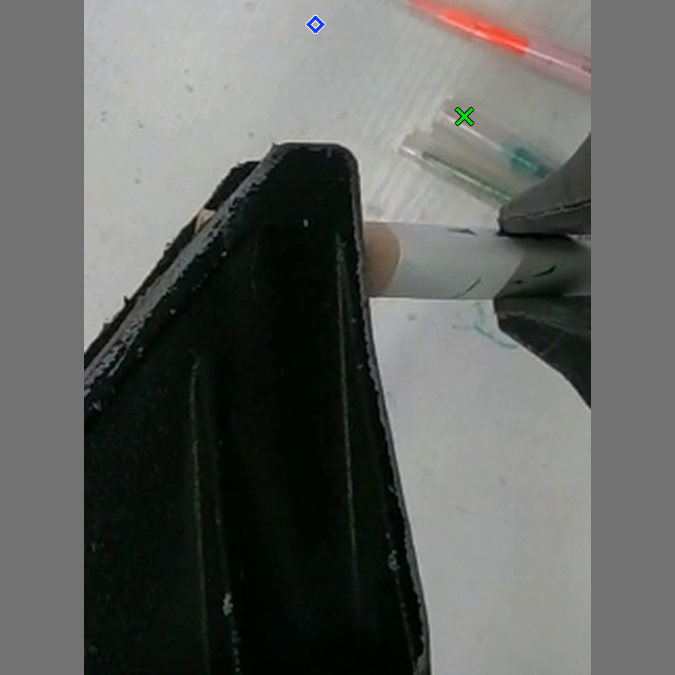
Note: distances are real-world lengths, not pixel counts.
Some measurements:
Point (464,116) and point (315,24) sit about 64mm from each other.
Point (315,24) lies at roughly 290mm from the camera.
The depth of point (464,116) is 282mm.
